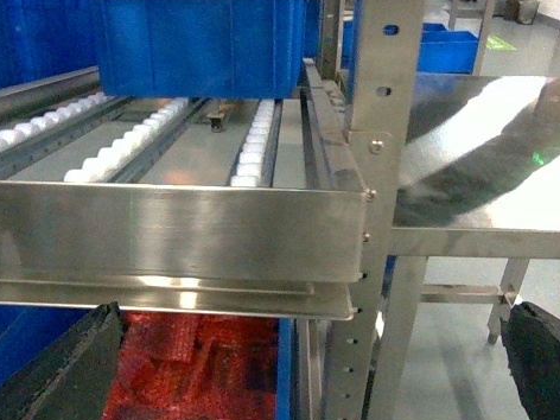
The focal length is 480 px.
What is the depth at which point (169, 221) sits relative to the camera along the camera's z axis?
1.037 feet

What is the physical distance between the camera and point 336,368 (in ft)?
1.970

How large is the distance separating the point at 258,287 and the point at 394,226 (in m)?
0.217

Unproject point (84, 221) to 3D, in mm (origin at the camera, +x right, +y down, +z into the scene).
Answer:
(-133, 8, 320)

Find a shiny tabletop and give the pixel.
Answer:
(520, 152)

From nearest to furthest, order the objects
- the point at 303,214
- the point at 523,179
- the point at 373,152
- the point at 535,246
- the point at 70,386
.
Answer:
the point at 70,386 → the point at 303,214 → the point at 373,152 → the point at 535,246 → the point at 523,179

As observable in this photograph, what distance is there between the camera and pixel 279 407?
657 mm

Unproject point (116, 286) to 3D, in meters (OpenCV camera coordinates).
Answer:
(-0.123, 0.058, 0.355)

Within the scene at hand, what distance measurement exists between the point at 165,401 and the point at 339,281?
535 mm

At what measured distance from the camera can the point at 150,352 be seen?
846mm

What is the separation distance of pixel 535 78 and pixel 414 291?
2.226 ft

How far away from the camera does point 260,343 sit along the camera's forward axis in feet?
2.944

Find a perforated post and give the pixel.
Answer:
(383, 93)

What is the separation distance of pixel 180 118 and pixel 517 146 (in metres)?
0.510

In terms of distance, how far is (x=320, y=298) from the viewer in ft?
1.202

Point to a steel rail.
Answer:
(118, 228)

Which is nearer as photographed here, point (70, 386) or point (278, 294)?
point (70, 386)

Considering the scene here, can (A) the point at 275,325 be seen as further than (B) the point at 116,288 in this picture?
Yes

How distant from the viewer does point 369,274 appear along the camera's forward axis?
19.91 inches

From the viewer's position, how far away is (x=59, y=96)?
31.17 inches
